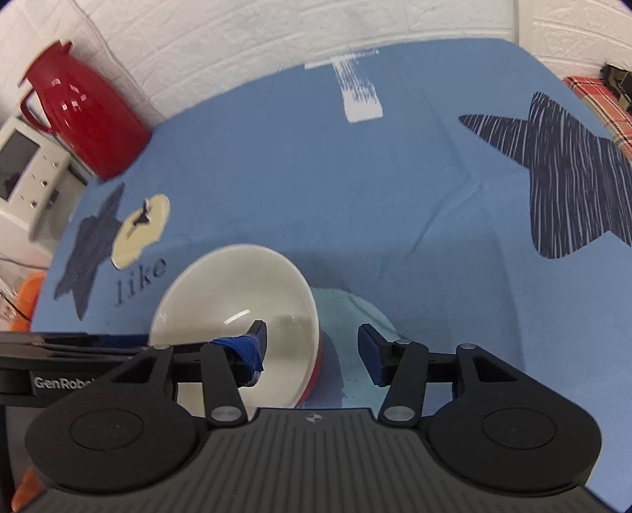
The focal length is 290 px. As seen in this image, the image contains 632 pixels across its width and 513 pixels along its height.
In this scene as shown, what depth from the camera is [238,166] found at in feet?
0.982

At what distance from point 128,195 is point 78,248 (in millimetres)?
133

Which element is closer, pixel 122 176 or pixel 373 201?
pixel 373 201

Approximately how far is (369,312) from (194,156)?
305 mm

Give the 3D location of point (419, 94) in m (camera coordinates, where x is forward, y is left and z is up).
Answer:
(0.272, -0.114, 0.177)

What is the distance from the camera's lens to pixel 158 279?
0.256 meters

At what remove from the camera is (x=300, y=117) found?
31.1cm

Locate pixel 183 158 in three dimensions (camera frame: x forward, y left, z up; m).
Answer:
(0.358, 0.180, 0.133)

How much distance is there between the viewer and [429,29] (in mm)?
329

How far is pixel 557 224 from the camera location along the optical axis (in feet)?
0.521

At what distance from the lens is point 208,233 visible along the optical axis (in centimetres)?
26.2

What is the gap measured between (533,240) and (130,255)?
0.386m

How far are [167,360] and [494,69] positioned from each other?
0.424 meters

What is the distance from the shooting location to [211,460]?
1.57 inches

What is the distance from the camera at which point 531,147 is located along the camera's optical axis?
0.195 metres

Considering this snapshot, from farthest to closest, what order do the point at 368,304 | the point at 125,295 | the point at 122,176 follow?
the point at 122,176 > the point at 125,295 > the point at 368,304

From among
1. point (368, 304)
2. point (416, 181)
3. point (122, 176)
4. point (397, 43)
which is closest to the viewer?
point (368, 304)

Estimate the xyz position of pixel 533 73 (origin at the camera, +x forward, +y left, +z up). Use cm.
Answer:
(24.2, -28.0, 23.5)

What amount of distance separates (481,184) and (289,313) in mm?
170

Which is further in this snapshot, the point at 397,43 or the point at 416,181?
the point at 397,43

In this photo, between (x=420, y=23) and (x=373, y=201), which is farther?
(x=420, y=23)

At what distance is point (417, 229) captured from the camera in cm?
19.6

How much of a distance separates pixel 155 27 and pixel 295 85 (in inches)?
10.52
